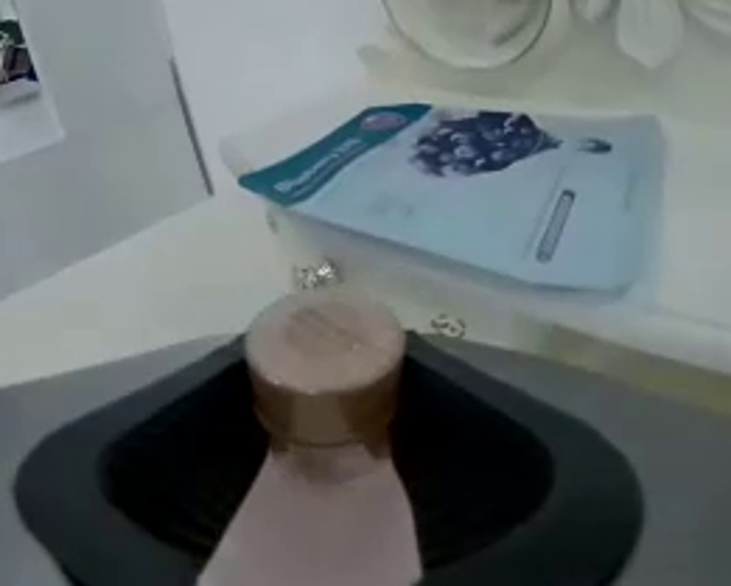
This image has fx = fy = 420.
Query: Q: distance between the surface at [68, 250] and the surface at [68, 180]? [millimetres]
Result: 153
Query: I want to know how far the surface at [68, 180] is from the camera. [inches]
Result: 27.0
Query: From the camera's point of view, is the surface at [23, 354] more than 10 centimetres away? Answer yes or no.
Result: yes
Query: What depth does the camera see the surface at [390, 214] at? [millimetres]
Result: 140
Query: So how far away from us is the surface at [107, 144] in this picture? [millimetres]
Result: 698
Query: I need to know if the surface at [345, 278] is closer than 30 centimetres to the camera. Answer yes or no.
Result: yes
